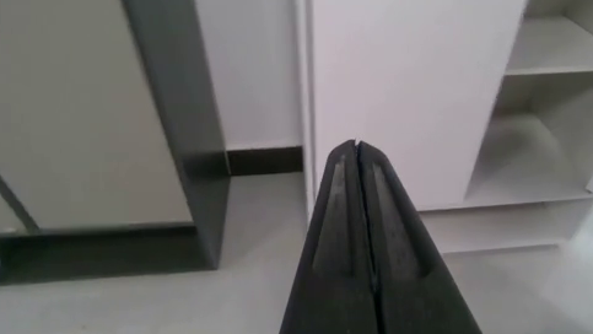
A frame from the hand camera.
**Question:** I'd like to know the distance between the surface at (351,102) and the cabinet located at (410,57). Give it in inches. Return JSON.
**Answer:** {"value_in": 3.1}

**Question:** How far from the camera would you say the surface at (226,79) is? Give it in inches. Return JSON.
**Answer:** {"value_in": 27.2}

